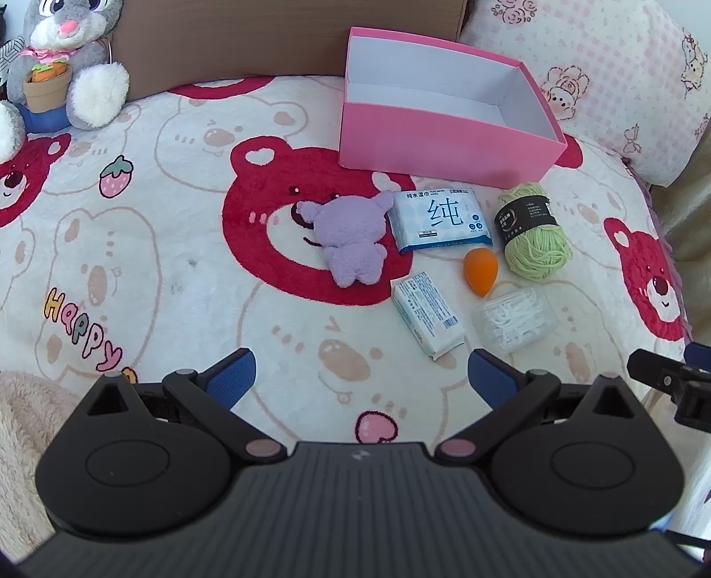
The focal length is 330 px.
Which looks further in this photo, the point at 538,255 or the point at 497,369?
the point at 538,255

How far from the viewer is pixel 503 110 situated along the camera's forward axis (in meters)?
0.496

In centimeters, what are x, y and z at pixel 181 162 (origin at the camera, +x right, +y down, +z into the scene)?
(-24.3, -15.3, 39.3)

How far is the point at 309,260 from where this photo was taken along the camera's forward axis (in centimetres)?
35.3

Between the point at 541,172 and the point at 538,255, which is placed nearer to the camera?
the point at 538,255

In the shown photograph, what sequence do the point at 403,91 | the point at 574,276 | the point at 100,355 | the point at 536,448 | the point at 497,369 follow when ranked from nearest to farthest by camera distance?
the point at 536,448 → the point at 497,369 → the point at 100,355 → the point at 574,276 → the point at 403,91

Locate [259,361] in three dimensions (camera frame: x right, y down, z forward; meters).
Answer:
(-0.092, 0.083, 0.295)

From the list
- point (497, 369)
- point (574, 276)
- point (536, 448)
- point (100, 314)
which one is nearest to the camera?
point (536, 448)

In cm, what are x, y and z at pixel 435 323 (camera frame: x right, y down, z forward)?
(7.6, 4.9, 31.9)

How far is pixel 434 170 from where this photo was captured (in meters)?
0.410

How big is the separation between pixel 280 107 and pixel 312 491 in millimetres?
505

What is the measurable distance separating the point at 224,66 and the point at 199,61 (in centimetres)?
4.6

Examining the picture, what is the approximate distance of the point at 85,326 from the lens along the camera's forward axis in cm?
27.4

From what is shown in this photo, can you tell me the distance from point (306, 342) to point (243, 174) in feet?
0.759

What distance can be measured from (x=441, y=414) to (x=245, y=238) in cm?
27.7

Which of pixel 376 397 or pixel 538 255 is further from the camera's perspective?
pixel 538 255

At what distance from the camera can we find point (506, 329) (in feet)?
1.052

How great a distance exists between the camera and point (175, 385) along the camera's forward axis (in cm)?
8.2

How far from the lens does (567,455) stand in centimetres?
5.0

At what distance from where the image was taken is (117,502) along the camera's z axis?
3.6 centimetres

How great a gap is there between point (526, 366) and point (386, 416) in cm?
16.7

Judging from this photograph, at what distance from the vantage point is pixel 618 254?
1.336ft

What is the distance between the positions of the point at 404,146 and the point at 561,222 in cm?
26.2
